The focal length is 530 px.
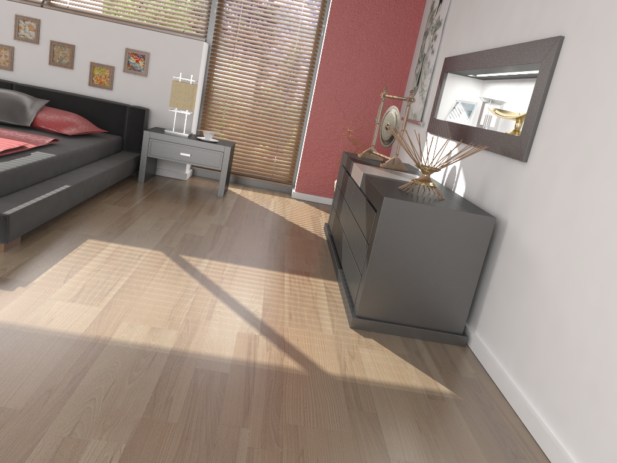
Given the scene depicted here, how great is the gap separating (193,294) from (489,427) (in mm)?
1332

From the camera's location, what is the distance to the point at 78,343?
5.96 ft

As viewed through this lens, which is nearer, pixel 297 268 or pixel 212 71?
pixel 297 268

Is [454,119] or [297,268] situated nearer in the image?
[297,268]

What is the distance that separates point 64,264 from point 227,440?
4.52 ft

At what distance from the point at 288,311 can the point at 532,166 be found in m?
1.21

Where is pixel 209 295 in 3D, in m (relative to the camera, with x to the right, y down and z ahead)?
(-0.45, 0.29, 2.42)

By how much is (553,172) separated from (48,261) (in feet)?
7.15

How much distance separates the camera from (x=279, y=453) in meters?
1.48

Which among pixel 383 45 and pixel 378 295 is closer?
pixel 378 295

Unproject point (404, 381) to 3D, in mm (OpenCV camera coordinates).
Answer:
(361, 564, 2006)

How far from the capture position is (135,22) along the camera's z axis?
4.70 metres

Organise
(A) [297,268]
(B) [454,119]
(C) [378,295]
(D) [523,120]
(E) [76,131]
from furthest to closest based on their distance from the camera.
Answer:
1. (E) [76,131]
2. (B) [454,119]
3. (A) [297,268]
4. (D) [523,120]
5. (C) [378,295]

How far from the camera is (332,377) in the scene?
194cm

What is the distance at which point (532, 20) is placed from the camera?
244 centimetres

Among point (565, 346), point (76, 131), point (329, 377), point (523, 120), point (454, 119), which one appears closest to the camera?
point (565, 346)

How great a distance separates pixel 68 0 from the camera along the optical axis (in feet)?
15.2

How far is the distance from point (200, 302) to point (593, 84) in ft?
5.73

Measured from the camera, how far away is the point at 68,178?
323 cm

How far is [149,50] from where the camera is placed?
452cm

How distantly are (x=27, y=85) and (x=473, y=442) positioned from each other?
4.34m

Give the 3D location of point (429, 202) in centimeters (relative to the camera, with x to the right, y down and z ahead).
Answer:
(54, -13, 236)

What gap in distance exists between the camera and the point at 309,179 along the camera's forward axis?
496cm
